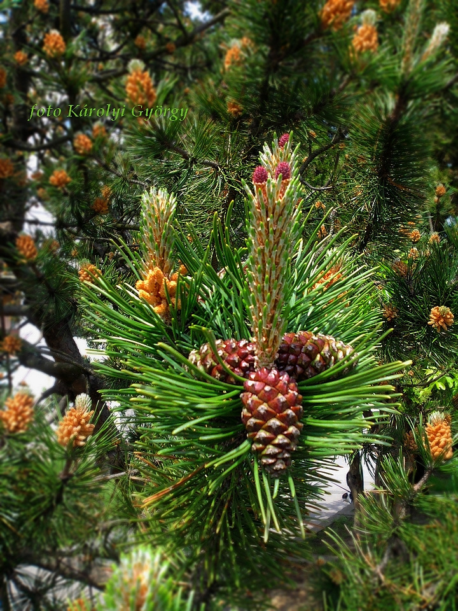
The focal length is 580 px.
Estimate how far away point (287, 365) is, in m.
0.38
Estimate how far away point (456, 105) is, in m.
0.36
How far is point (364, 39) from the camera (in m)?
0.36
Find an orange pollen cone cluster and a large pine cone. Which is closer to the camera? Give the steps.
Orange pollen cone cluster: pixel (159, 290), depth: about 39.3 cm
Large pine cone: pixel (272, 417), depth: about 33.9 cm
Compare the depths: 33.9 < 39.3
Answer: large pine cone
